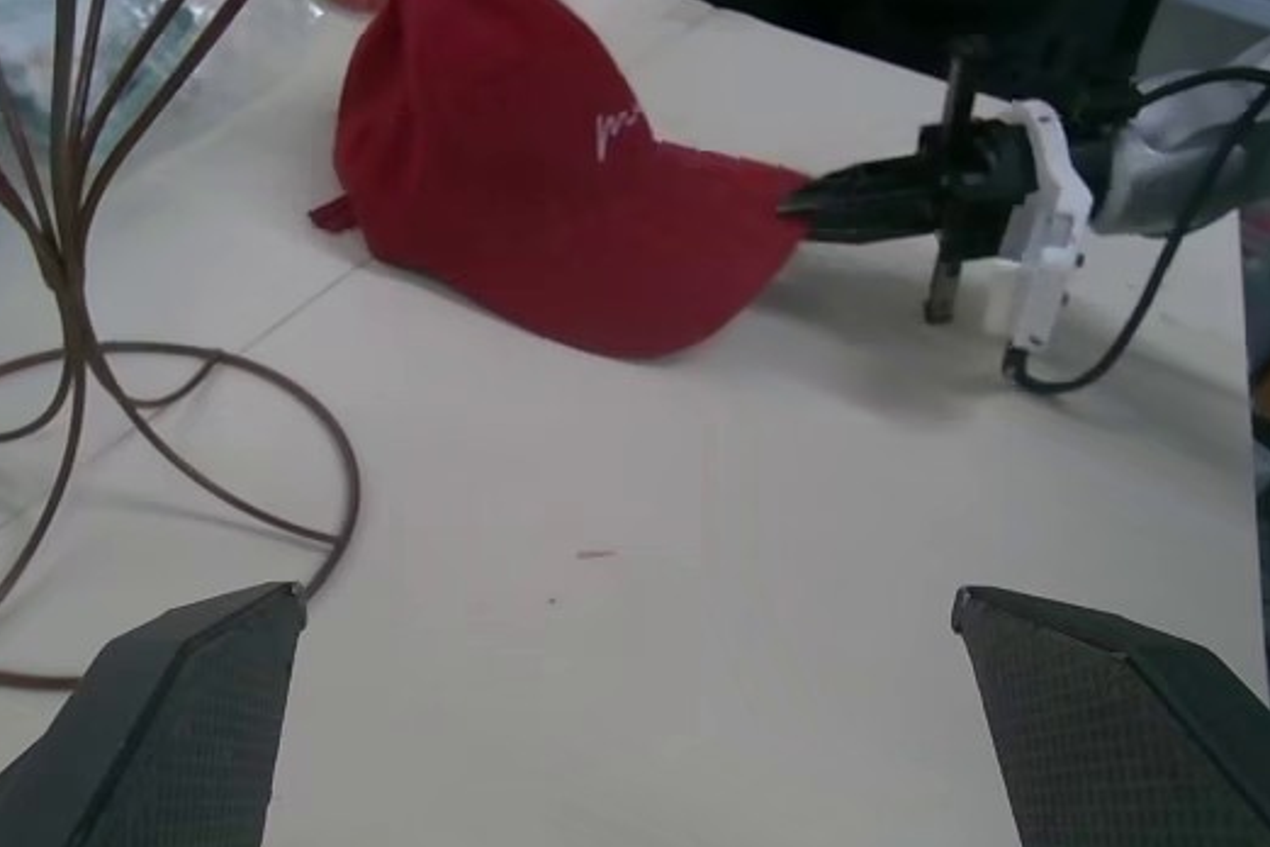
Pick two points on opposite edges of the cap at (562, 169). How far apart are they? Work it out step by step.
Physical size ≈ 11.1 cm
Opposite edges: (489, 306), (617, 70)
Size in pixels = √((617 - 489)² + (306 - 70)²) = 268 px
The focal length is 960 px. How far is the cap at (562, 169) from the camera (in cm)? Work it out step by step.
Distance from the camera = focal length × physical size / size in pixels = 960 × 11.1 / 268 = 39.8 cm
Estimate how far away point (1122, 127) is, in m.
0.393
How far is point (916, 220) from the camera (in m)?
0.411
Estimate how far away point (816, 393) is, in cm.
40.4
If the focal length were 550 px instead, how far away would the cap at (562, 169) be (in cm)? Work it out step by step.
Distance from the camera = focal length × physical size / size in pixels = 550 × 11.1 / 268 = 22.8 cm
